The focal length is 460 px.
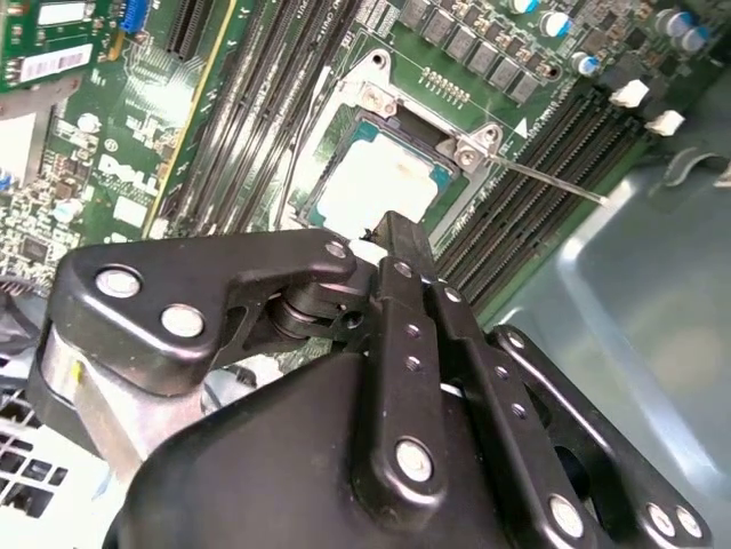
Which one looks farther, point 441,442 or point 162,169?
point 162,169

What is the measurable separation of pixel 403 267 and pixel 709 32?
155mm

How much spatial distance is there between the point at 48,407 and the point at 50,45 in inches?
4.21

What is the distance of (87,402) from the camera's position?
69 millimetres

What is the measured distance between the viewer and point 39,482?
23.2 centimetres

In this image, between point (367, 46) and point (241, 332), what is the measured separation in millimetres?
127

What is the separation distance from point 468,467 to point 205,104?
15.0cm

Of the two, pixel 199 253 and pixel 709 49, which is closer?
pixel 199 253

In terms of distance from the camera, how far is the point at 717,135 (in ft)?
0.552

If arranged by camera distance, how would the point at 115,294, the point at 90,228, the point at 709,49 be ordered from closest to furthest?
the point at 115,294
the point at 709,49
the point at 90,228

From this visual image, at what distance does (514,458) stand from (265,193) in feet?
0.533

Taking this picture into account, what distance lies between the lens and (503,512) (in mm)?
69

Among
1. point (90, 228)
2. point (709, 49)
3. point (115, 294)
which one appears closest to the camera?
point (115, 294)

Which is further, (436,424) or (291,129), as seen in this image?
(291,129)

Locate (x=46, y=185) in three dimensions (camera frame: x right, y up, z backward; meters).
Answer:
(-0.145, 0.040, -0.205)

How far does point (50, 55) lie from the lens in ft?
0.425

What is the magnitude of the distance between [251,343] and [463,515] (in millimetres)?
58

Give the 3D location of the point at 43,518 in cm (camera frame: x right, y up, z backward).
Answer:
(-15.8, -12.2, -22.2)

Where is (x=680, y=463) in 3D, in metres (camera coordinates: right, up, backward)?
(0.092, -0.056, -0.131)

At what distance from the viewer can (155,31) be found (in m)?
0.171

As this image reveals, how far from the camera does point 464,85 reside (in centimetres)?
18.0

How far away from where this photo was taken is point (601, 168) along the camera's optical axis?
196mm

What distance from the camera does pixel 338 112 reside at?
185 mm
